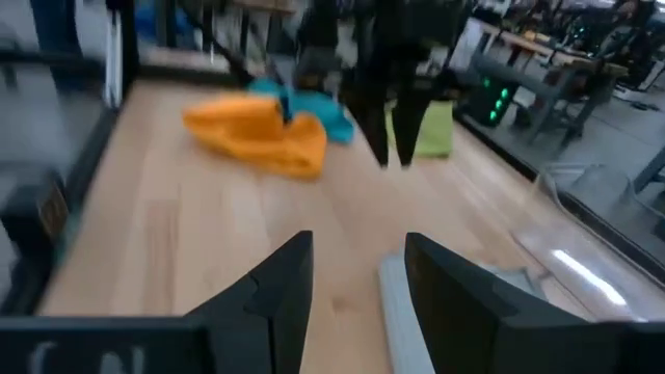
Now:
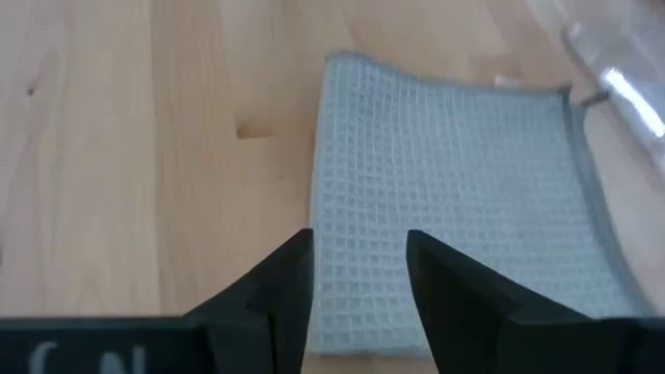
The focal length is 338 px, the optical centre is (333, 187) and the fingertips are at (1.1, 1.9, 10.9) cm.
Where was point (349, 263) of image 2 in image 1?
out of view
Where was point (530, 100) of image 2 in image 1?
[505, 275]
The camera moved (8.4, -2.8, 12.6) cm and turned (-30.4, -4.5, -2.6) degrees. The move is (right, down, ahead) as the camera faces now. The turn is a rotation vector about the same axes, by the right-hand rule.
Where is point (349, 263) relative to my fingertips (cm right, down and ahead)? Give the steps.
Same point in image 1: out of view, so can't triangulate
Depth ~ 18.0 cm
Right of the camera = (x - centre x) * depth / focal length = (349 - 333) * 18.0 / 338 = 0.9 cm
Down from the camera = (y - centre y) * depth / focal length = (263 - 187) * 18.0 / 338 = 4.0 cm
From the fingertips = (right, down, depth) - fingertips = (0.9, 4.0, 18.0) - (1.1, 1.9, 10.9) = (-0.2, 2.1, 7.1) cm
Between the fingers? no
